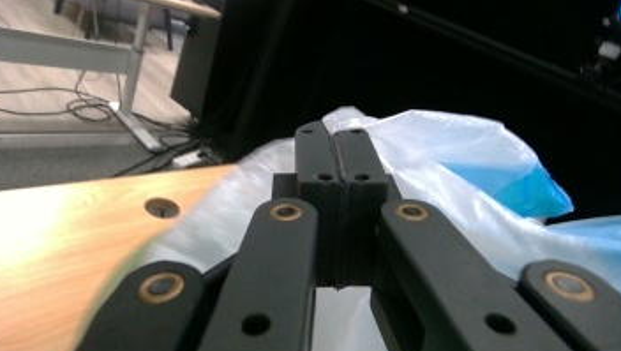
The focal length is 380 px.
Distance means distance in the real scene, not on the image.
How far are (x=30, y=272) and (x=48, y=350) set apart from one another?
0.094 meters

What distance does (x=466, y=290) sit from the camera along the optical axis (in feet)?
0.189

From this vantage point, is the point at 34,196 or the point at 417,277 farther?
the point at 34,196

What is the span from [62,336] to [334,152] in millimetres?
361

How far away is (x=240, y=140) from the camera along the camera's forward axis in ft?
5.747

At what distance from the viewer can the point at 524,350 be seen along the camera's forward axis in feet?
0.156

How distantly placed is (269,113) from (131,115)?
2.785 ft

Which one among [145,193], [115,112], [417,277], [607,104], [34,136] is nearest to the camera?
[417,277]

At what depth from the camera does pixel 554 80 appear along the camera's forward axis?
0.980m

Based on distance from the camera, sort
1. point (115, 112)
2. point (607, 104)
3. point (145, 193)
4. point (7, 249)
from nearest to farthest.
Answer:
point (7, 249)
point (145, 193)
point (607, 104)
point (115, 112)

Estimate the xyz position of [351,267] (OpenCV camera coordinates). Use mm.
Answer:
(10, 22, 93)

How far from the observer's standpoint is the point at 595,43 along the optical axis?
94.6cm

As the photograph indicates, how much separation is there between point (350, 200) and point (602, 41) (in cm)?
115.5

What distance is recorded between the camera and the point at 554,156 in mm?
1047

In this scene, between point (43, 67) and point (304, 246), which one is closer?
point (304, 246)

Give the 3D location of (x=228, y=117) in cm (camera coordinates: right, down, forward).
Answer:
(-40.8, -29.0, 189.3)

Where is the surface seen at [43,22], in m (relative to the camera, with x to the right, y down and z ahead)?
(-2.015, -1.158, 2.805)

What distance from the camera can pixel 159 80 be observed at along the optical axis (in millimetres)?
2733

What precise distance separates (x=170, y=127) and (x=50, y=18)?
5.742ft

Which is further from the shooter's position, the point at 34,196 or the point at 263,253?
the point at 34,196

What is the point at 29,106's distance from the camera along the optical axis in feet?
5.859

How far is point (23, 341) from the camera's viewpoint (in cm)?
32.4

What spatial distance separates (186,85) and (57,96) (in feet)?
2.201
